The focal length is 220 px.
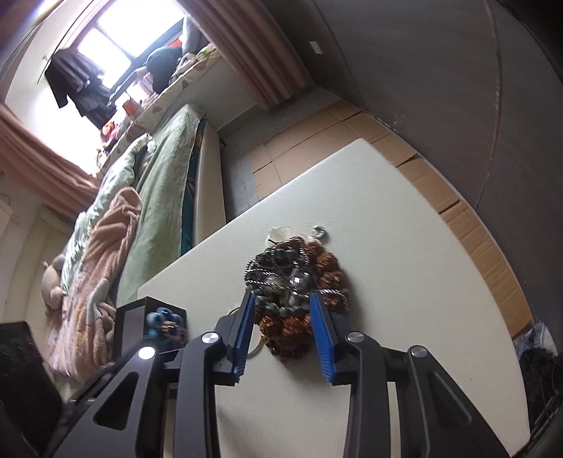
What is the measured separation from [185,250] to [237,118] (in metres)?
1.352

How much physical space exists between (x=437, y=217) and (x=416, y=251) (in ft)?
0.116

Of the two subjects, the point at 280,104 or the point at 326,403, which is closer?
the point at 326,403

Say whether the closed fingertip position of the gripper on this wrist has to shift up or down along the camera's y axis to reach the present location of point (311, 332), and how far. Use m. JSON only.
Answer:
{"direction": "down", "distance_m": 0.029}

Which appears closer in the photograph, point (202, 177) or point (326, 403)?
point (326, 403)

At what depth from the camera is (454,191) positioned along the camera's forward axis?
53.7cm

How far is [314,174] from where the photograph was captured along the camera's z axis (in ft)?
0.782

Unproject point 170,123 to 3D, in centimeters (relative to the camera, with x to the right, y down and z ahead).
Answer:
(-68.4, -72.1, 106.4)

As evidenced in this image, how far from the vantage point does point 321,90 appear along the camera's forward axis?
1.253 meters

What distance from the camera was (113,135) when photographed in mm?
1659

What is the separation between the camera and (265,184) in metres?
1.031

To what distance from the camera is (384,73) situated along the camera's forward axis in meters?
0.523

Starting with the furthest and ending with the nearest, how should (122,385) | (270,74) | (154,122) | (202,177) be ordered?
(154,122)
(270,74)
(202,177)
(122,385)

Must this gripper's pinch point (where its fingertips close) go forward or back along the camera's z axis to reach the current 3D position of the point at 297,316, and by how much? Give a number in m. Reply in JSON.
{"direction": "forward", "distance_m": 0.024}

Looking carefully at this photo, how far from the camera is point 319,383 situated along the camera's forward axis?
0.454 feet

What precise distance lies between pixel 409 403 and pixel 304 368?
11.6cm

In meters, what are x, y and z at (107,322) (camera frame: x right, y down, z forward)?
(-0.382, 0.179, 0.333)

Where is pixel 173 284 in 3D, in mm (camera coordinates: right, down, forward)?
(-159, 64, 285)

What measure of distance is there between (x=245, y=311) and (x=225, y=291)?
140 millimetres

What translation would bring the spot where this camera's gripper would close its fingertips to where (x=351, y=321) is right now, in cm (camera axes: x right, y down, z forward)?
(5.2, 2.5, 2.1)

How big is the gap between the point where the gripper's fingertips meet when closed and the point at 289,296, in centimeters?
3.8

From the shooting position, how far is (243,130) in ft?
4.874

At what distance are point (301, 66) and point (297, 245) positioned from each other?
1650 millimetres

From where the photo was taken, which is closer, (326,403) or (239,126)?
(326,403)

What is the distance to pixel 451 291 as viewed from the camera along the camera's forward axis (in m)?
0.116

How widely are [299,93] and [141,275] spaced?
1.617m

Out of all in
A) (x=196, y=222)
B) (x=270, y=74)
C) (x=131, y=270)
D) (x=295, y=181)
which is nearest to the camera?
(x=295, y=181)
